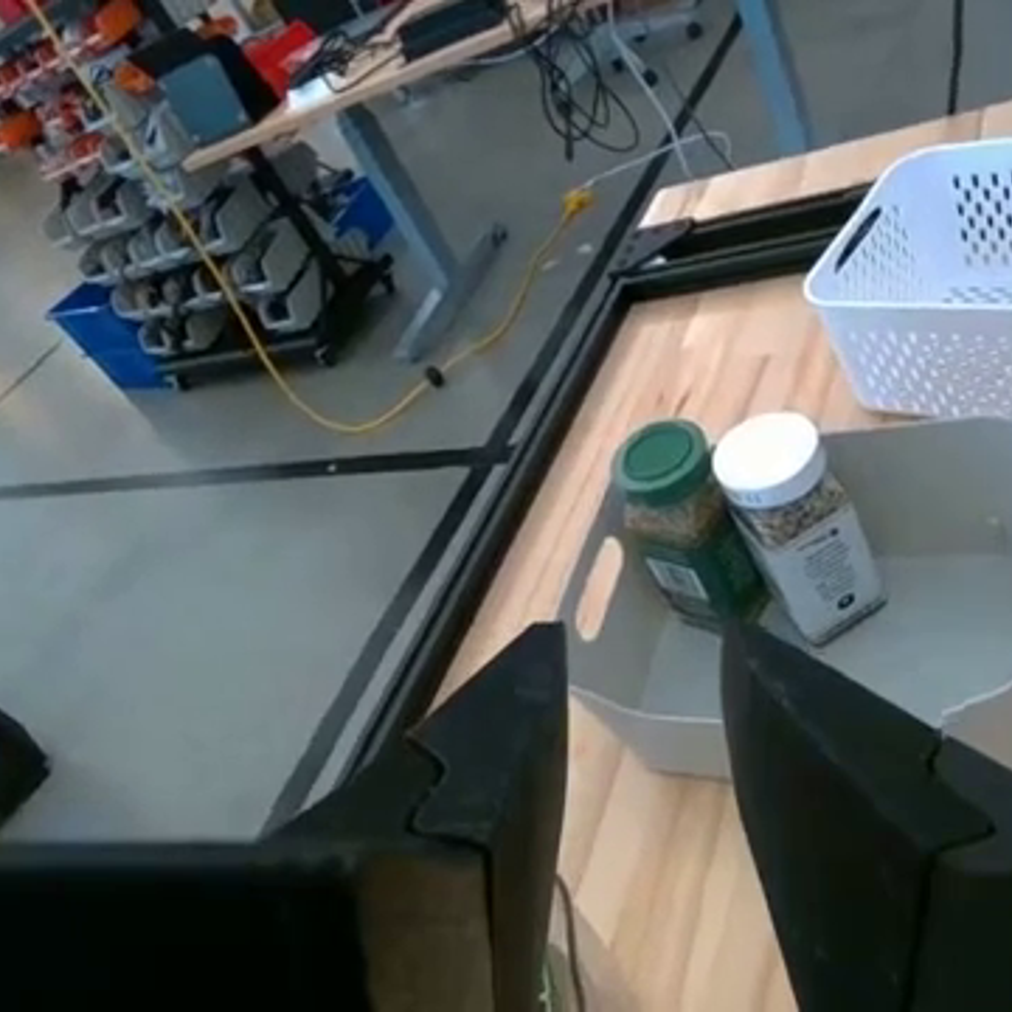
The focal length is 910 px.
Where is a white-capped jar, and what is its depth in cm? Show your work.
Position in the image: (788, 496)
Endpoints: (752, 547), (851, 500)
Apparent size = sqrt((851 - 752)**2 + (547 - 500)**2) = 110 px
Actual size ~ 4.5 cm
Depth = focal length * actual size / apparent size = 910 * 4.5 / 110 = 37.2 cm
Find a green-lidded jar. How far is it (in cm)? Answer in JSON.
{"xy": [676, 510], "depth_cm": 39.7}
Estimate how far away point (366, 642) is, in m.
1.986
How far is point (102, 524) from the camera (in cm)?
298.9
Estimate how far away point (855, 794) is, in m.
0.067
